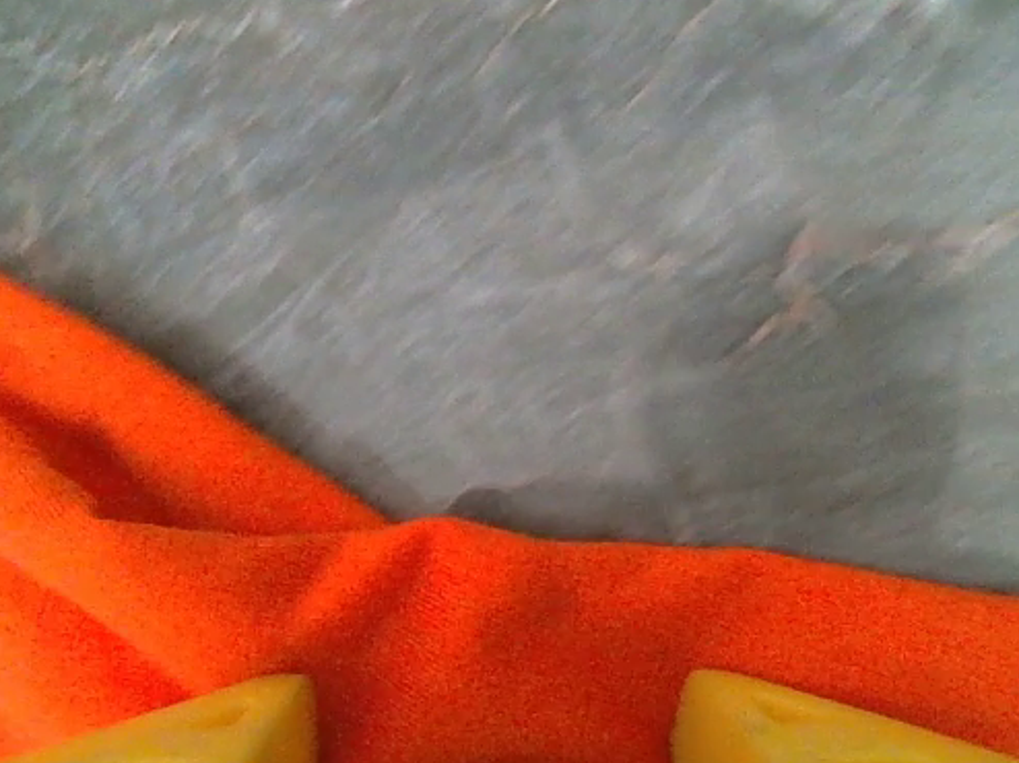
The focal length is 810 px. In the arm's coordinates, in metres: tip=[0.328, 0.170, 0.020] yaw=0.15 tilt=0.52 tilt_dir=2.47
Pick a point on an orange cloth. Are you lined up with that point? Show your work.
Orange cloth: pixel (71, 549)
Spot straight below the gripper: (502, 710)
Error right in the picture ≈ -0.051 m
Error up in the picture ≈ 0.017 m
Picture right, in the arm's axes = (cos(yaw), sin(yaw)) = (cos(0.15), sin(0.15)) = (0.989, 0.149)
Picture up, in the arm's axes = (-sin(yaw), cos(yaw)) = (-0.149, 0.989)
Move = error right × picture right + error up × picture up = -0.051 × (0.989, 0.149) + 0.017 × (-0.149, 0.989) = (-0.053, 0.009) m
Target = tip + move = (0.328, 0.170) + (-0.053, 0.009) = (0.275, 0.179) m
Length of the move = √((-0.053)² + 0.009²) = 0.054 m
Lined up (within 0.02 m)? 0.054 ≥ 0.02, so no
